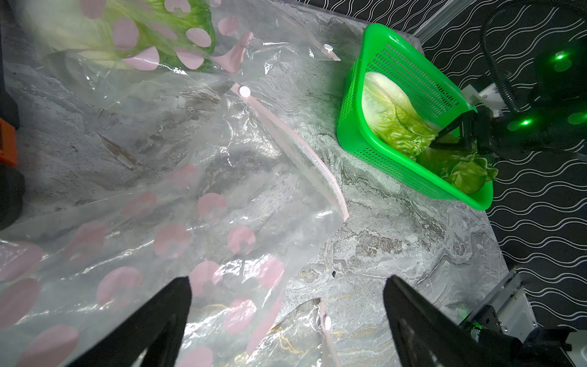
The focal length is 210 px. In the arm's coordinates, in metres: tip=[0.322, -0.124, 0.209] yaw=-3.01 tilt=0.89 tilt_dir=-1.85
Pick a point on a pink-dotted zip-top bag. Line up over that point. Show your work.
Pink-dotted zip-top bag: at (269, 41)
Going straight down, the gripper lands at: (222, 263)
Offset right in the image ≈ 0.015 m
Offset up in the image ≈ 0.234 m
Image right, in the arm's axes = (cos(yaw), sin(yaw)) = (cos(-3.01), sin(-3.01)) = (-0.991, -0.131)
Image up, in the arm's axes = (-sin(yaw), cos(yaw)) = (0.131, -0.991)
Move = offset right × image right + offset up × image up = 0.015 × (-0.991, -0.131) + 0.234 × (0.131, -0.991) = (0.016, -0.234) m
New position = tip + move = (0.322, -0.124) + (0.016, -0.234) = (0.338, -0.358) m
Length of the move = √(0.016² + (-0.234)²) = 0.235 m
Lined up before the move (within 0.02 m)? 0.235 ≥ 0.02, so no
